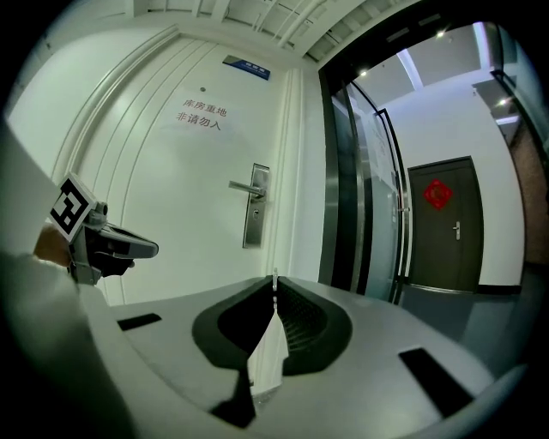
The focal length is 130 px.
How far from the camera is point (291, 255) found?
49.5cm

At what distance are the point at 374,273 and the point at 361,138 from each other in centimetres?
72.2

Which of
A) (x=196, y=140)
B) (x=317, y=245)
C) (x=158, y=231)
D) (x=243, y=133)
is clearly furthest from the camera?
(x=317, y=245)

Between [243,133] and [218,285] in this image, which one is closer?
[218,285]

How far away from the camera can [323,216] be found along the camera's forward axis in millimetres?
616

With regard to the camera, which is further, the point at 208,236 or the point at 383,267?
the point at 383,267

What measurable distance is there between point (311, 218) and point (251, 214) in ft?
0.891

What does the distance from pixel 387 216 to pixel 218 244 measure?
0.932 metres

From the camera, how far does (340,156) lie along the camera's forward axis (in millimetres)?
591

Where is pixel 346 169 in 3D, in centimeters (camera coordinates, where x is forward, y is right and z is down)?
(58.7, 35.2, -23.7)

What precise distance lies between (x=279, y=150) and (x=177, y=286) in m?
0.645

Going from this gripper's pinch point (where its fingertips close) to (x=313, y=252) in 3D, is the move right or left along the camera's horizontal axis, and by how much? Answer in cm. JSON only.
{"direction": "right", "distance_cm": 17.9}

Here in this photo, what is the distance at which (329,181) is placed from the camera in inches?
24.12

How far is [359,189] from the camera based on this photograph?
51.7 centimetres

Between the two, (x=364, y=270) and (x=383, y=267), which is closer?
(x=364, y=270)

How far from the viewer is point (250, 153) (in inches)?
19.32

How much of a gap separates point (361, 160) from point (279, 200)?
44.1 cm

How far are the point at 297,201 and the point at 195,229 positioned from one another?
0.390 meters

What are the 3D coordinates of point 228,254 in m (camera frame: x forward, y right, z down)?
(0.438, -0.170, 0.136)

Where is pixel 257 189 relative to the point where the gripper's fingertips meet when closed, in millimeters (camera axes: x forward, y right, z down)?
(323, -55, -142)

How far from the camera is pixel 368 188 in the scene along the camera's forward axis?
1.728ft

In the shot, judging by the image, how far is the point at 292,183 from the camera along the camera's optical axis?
51.9 cm

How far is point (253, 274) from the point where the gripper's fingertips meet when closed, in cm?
41.2

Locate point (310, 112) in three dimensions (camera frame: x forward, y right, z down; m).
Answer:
(0.630, 0.203, -0.609)

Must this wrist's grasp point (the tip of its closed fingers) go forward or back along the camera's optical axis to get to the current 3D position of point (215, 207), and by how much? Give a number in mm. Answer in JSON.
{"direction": "forward", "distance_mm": 321}

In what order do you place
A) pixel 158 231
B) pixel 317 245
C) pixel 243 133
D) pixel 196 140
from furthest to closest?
pixel 317 245, pixel 243 133, pixel 196 140, pixel 158 231

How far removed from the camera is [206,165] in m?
0.414
